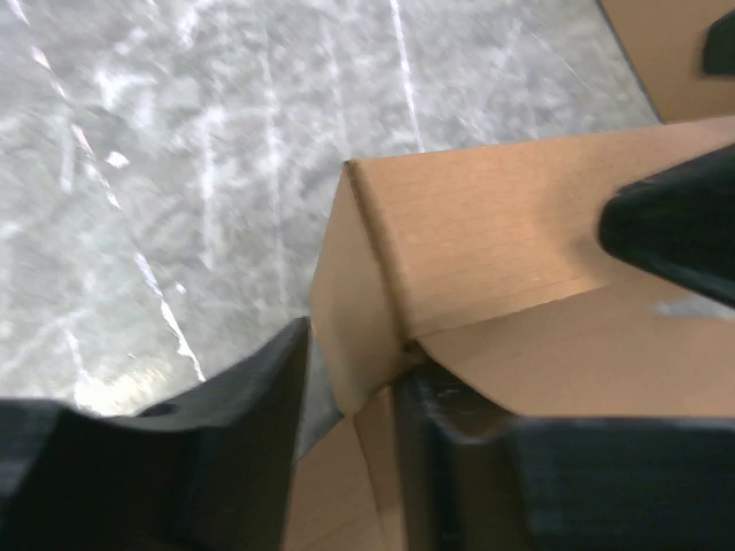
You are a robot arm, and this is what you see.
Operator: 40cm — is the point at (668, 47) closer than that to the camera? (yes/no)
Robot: yes
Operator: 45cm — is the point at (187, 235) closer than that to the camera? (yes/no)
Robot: yes
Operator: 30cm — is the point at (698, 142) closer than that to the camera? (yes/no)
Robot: yes
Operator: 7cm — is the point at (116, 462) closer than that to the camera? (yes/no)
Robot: yes
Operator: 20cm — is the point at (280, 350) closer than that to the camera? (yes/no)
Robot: yes
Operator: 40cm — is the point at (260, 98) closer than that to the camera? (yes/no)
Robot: yes
